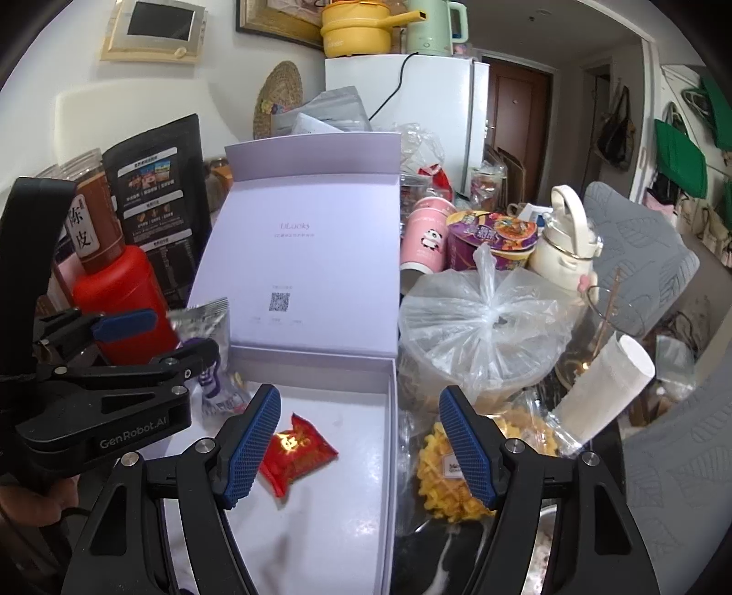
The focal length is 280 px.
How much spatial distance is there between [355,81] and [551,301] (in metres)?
0.845

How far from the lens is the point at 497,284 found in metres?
0.234

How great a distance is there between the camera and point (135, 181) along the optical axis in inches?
8.77

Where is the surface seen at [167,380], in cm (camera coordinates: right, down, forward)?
(-9.1, 3.2, 10.9)

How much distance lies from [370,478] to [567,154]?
3361 millimetres

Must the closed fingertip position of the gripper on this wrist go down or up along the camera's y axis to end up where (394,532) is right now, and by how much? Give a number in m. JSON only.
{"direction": "down", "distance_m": 0.094}

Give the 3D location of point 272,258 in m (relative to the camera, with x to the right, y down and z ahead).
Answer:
(-0.089, -0.055, 0.275)

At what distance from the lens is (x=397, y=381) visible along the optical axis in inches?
9.50

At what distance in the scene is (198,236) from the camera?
0.946 ft

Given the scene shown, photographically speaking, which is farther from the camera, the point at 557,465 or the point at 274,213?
the point at 274,213

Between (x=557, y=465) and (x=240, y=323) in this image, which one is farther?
(x=240, y=323)

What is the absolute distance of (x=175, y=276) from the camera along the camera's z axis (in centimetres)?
29.3

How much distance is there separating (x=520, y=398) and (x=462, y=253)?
201 mm

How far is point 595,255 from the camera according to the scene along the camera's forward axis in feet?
0.880

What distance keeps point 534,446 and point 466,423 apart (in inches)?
5.49

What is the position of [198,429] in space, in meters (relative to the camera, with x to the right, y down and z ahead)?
(-0.161, 0.117, 0.230)

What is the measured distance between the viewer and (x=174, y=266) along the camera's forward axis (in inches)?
11.28

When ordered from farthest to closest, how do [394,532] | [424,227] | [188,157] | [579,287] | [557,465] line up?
1. [424,227]
2. [579,287]
3. [188,157]
4. [394,532]
5. [557,465]

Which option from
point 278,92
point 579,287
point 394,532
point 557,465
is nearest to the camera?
point 557,465

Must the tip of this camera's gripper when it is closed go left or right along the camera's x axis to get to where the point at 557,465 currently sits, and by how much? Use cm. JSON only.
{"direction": "right", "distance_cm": 6.4}

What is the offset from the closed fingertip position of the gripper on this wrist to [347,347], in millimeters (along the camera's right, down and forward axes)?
(-12, -7, 110)

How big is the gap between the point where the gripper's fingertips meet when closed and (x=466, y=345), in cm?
10.4

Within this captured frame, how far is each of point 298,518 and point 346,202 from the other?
311 millimetres

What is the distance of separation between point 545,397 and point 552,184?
133.63 inches

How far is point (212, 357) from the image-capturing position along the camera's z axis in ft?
0.520

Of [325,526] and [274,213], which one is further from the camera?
[274,213]

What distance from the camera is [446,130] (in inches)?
26.75
